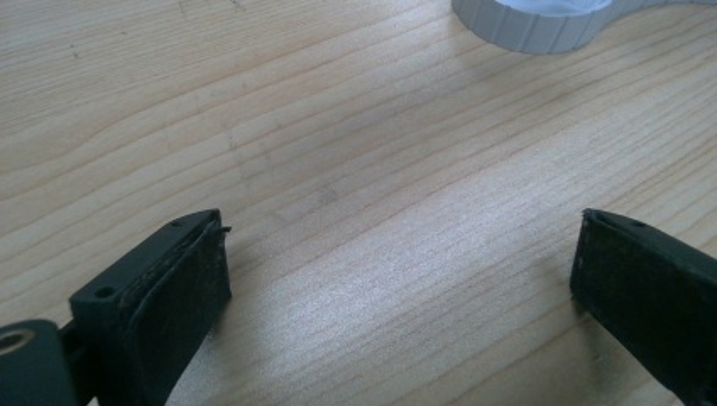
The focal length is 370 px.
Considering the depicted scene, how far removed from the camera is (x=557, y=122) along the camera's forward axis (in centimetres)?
11.9

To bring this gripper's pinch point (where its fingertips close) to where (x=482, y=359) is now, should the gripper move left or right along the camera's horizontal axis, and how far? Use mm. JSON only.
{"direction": "right", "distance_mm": 19}

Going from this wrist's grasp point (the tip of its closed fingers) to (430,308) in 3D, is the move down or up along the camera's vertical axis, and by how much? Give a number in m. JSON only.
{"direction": "down", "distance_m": 0.020}

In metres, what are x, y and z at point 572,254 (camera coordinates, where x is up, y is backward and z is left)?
(-0.014, -0.099, -0.059)

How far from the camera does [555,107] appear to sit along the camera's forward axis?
122 millimetres

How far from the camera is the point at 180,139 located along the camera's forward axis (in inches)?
4.59

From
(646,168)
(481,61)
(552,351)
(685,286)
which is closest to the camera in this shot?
(685,286)

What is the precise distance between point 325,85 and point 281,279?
0.225ft

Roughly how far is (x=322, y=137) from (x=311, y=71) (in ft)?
0.096

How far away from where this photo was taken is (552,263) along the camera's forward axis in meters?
0.098

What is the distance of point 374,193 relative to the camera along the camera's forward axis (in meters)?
0.108

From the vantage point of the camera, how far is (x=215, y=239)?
0.256 ft

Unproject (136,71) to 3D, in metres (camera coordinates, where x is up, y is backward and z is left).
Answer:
(0.047, -0.130, 0.079)

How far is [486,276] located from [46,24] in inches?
7.26

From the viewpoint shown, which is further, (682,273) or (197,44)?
(197,44)

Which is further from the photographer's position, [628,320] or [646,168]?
[646,168]

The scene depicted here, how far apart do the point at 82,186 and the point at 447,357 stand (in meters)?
0.115

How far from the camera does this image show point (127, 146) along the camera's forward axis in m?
0.116

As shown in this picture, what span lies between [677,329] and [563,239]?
0.130ft

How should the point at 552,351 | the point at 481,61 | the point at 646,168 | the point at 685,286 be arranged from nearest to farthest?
the point at 685,286 < the point at 552,351 < the point at 646,168 < the point at 481,61

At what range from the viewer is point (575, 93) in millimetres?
124

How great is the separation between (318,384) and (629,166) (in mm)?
110

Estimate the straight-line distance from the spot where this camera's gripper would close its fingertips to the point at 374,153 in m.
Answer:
0.023

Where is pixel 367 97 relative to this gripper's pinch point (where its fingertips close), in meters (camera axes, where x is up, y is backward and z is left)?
(0.042, -0.012, 0.007)

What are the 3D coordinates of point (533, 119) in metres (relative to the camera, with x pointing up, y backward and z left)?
(0.027, -0.119, -0.058)

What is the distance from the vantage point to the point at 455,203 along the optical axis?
0.347 feet

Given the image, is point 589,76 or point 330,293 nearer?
point 330,293
